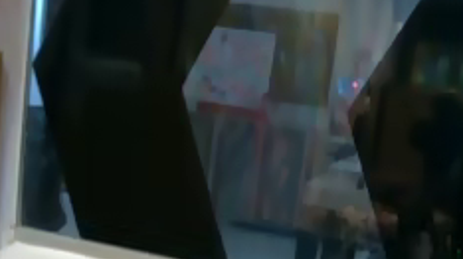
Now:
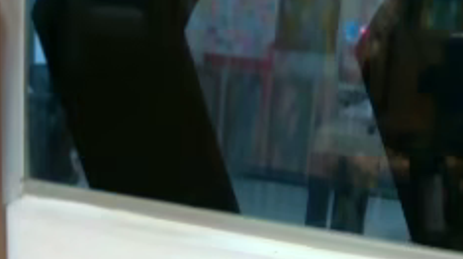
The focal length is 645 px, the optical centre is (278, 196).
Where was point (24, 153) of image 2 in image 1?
[17, 200]
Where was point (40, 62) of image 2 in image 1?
[39, 111]
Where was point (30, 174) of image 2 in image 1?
[22, 222]
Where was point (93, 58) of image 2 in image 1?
[92, 110]
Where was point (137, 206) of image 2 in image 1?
[127, 257]
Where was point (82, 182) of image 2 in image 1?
[72, 230]
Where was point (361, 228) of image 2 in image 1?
out of view
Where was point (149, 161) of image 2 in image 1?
[141, 213]
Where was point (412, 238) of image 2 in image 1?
out of view
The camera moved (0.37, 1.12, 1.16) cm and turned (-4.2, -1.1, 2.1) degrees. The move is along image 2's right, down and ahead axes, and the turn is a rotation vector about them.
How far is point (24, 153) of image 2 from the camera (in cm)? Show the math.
Same point in image 1: (17, 200)
Lens distortion: small
Corrected for the turn = (17, 200) rotated by (4.2, 1.1, -2.1) degrees = (30, 162)
Parallax in y = 162 - 153 = 9 px, too small to triangulate
Depth by eye ≈ 83.1 cm
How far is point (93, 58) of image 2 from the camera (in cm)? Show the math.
Same point in image 1: (92, 110)
Lens distortion: small
Corrected for the turn = (92, 110) rotated by (4.2, 1.1, -2.1) degrees = (99, 69)
Parallax in y = 69 - 58 = 11 px
Pixels from centre = 69 - 196 = -127 px
Depth = (focal length · move down - pixels from centre · move ahead) / parallax = (645 · 1.12 - (-127) · 1.16) / 11 = (722.4 - (-147.32)) / 11 = 869.72 / 11 = 79.1 cm
